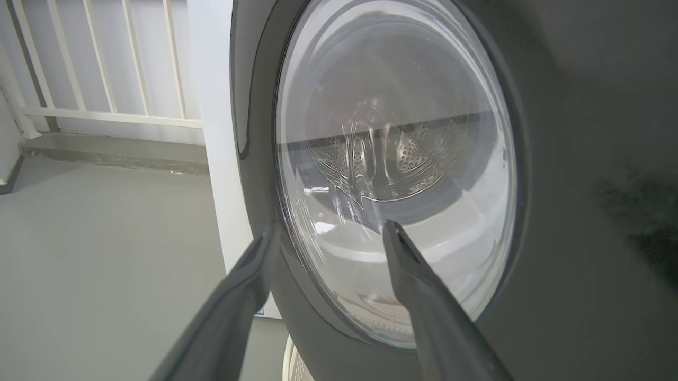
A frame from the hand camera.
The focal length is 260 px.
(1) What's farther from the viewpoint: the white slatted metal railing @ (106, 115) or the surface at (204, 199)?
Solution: white slatted metal railing @ (106, 115)
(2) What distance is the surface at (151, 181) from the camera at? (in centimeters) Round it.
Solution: 112
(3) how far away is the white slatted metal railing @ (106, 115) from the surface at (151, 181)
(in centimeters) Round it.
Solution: 43
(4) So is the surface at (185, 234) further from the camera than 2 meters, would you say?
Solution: No.
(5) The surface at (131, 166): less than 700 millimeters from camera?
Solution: No.
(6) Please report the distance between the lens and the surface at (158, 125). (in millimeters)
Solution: 1298
